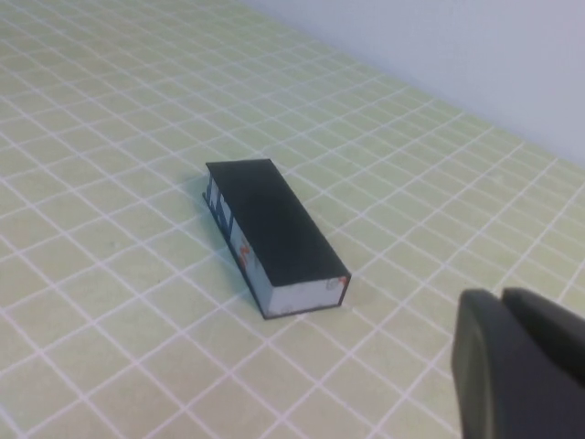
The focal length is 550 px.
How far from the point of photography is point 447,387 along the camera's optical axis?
0.396 metres

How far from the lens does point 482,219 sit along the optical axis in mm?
580

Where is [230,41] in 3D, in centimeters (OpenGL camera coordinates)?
(-8.9, 28.2, -82.7)

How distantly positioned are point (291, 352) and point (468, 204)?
0.301 metres

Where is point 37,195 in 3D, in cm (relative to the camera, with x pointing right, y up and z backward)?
(-21.5, 3.1, -47.5)

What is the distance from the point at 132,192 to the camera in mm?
503

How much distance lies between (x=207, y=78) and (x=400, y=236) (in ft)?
1.133

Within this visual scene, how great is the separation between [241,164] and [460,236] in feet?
0.741

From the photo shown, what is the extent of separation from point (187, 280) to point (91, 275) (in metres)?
0.070

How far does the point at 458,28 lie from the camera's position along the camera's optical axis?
2.533 feet

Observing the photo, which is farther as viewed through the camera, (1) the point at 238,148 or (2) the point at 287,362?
(1) the point at 238,148

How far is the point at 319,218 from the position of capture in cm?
52.7

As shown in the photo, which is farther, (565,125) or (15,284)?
(565,125)

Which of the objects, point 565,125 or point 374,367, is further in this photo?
point 565,125

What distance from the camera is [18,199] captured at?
0.466 meters

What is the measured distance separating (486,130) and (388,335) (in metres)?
0.439

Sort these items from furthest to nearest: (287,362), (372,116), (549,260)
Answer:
(372,116) → (549,260) → (287,362)

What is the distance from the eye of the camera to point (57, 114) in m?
0.578

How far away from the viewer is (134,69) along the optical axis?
69.6cm

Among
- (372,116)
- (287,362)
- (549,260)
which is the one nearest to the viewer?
(287,362)

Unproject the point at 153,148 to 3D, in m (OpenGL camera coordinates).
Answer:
(-0.140, 0.084, -0.564)

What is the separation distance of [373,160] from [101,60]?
36.0cm

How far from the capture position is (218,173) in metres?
0.488
